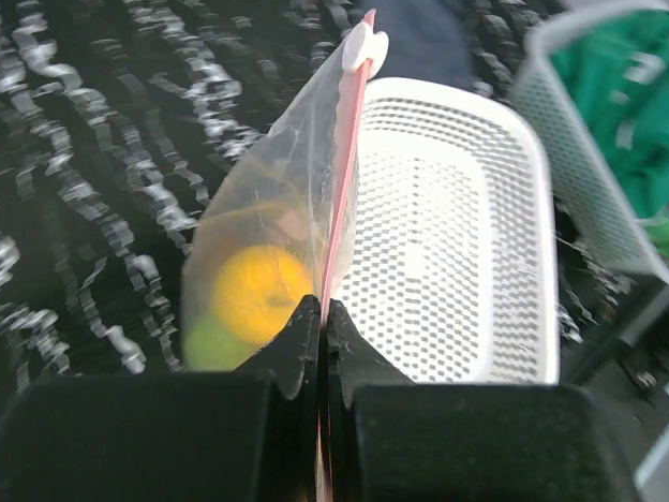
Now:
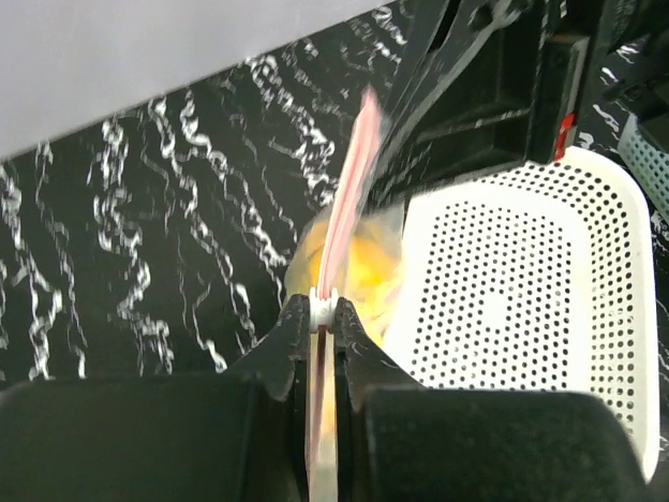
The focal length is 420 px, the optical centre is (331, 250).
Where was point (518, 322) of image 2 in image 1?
[435, 270]
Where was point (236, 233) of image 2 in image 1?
[123, 193]
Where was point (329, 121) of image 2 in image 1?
[228, 55]
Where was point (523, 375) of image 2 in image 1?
[442, 320]
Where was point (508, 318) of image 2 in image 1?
[427, 267]
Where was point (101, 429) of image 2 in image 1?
on the gripper
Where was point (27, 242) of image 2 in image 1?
out of view
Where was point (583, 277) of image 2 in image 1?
[487, 223]
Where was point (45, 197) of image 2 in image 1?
out of view
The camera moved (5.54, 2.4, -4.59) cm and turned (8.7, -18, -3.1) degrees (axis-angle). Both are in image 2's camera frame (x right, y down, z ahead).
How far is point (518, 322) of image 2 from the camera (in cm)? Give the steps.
Match in image 1: (435, 270)
Lens distortion: small
Without the rotation = (435, 270) rotated by (-8.7, 18, 3.1) degrees = (594, 354)
Shift in x = 594 - 518 = 76 px
Pixels from centre = 594 - 331 = 263 px
Depth = (focal length · move right - pixels from centre · move ahead) / shift = (420 · 5.54 - 263 · (-4.59)) / 76 = (2326.8 - (-1207.17)) / 76 = 3533.97 / 76 = 46.5 cm
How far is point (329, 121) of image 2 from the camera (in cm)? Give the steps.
Match in image 1: (228, 55)
Lens distortion: small
Without the rotation = (228, 55) rotated by (-8.7, 18, 3.1) degrees = (372, 130)
Shift in x = 372 - 329 = 43 px
Pixels from centre = 372 - 331 = 41 px
Depth = (focal length · move right - pixels from centre · move ahead) / shift = (420 · 5.54 - 41 · (-4.59)) / 43 = (2326.8 - (-188.19)) / 43 = 2514.99 / 43 = 58.5 cm
